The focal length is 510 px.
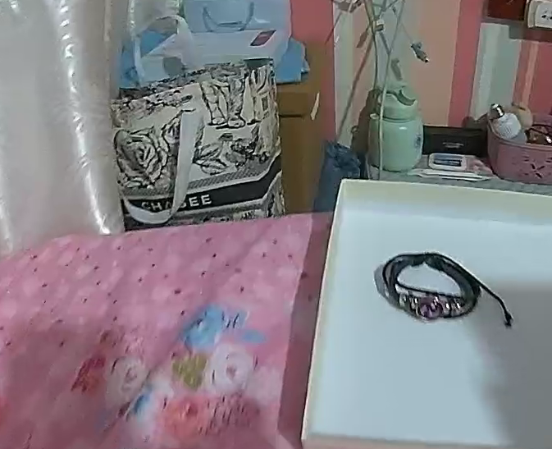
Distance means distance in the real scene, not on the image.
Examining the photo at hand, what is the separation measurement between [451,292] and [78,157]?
0.381 metres

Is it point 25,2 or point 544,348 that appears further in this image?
point 25,2

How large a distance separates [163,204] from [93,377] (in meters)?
0.358

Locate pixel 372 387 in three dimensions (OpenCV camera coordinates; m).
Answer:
(0.062, 0.105, 0.312)

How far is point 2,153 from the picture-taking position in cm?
44.9

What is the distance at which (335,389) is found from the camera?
12.36 inches

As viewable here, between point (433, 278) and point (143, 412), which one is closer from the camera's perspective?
point (143, 412)

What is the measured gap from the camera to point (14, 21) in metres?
0.395

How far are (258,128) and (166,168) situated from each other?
5.07 inches

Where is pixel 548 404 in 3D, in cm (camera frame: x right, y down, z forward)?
(17.8, 11.5, 28.3)

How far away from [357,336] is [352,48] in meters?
0.768

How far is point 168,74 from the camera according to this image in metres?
0.800

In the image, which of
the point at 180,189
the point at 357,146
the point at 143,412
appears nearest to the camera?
the point at 143,412

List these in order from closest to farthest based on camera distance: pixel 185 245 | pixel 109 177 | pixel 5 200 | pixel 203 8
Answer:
pixel 185 245
pixel 5 200
pixel 109 177
pixel 203 8

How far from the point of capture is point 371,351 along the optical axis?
1.095 feet

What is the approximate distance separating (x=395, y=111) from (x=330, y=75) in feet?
0.522

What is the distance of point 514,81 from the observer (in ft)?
3.160

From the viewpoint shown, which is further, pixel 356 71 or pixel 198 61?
pixel 356 71

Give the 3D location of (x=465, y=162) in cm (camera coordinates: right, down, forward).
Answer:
(39.0, -13.8, 101.0)

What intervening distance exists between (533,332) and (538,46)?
2.649ft

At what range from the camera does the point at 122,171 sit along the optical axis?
67.4 centimetres

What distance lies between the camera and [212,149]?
0.649 meters

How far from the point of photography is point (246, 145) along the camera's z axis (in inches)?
25.77
